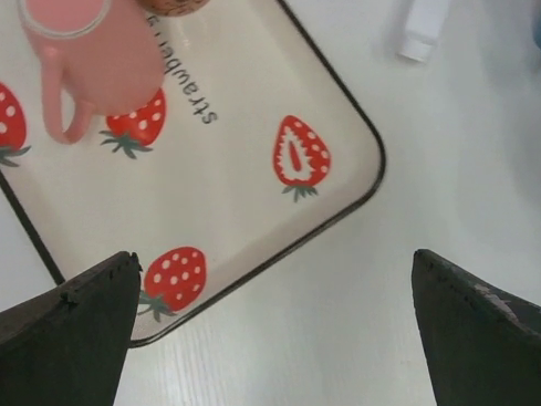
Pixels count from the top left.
> Measuring sideways from the pink mug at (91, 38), which edge of the frame, right or left, could a ruler reach in the shortest distance?
Left
> To spot the pink mug near the beginning of an edge-to-edge sweep of the photo, should the sweep begin at the left or right edge?
Left
